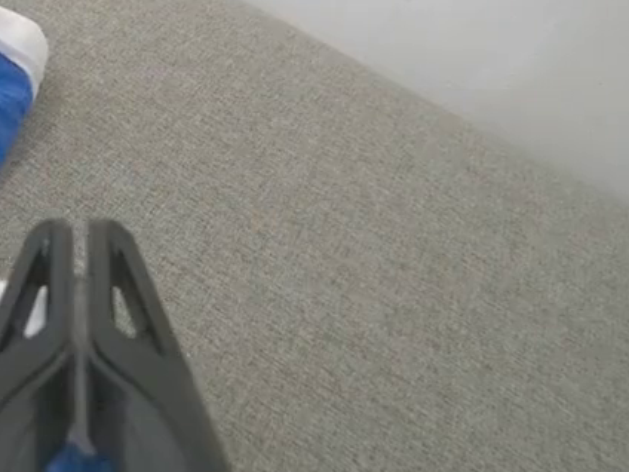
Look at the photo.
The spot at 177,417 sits 7 cm from the camera.
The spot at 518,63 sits 48 cm from the camera.
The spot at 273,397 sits 24 cm from the camera.
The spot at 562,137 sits 51 cm from the camera.
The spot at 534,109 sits 50 cm from the camera.
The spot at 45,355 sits 7 cm from the camera.
